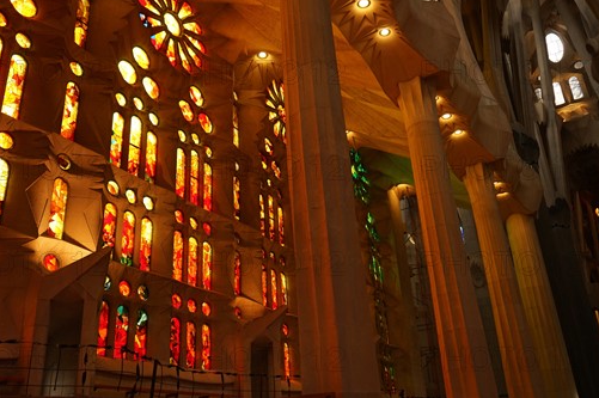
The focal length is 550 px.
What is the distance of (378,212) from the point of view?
26847 mm

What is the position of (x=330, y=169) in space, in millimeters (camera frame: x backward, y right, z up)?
(-7240, 407, 391)

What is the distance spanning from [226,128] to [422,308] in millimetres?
15643

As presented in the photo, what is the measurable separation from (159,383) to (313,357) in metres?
7.27

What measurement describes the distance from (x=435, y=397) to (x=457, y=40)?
1818 cm

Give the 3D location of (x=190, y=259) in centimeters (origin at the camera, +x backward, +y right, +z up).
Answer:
(-1505, -296, -166)

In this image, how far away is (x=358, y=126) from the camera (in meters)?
21.7

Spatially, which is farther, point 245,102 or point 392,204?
point 392,204

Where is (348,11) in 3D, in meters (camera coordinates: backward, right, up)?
(-10.92, 0.97, 3.70)

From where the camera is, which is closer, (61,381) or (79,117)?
(61,381)

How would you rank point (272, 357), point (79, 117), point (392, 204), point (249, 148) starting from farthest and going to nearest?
point (392, 204)
point (249, 148)
point (272, 357)
point (79, 117)

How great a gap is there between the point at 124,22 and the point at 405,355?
17.3 m

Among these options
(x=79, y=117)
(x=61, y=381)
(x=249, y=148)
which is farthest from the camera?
(x=249, y=148)

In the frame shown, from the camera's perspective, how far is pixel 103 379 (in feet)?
36.0

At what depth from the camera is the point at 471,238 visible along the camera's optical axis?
27.7m

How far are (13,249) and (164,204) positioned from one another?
4.33m

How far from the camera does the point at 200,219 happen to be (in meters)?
15.6

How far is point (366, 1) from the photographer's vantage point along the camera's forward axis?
34.8 ft

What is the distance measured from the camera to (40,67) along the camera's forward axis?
12.0 m

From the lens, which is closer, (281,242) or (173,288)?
(173,288)

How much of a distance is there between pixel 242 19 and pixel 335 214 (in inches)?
504

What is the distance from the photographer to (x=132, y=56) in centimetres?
1508

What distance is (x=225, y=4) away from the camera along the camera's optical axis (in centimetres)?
1810
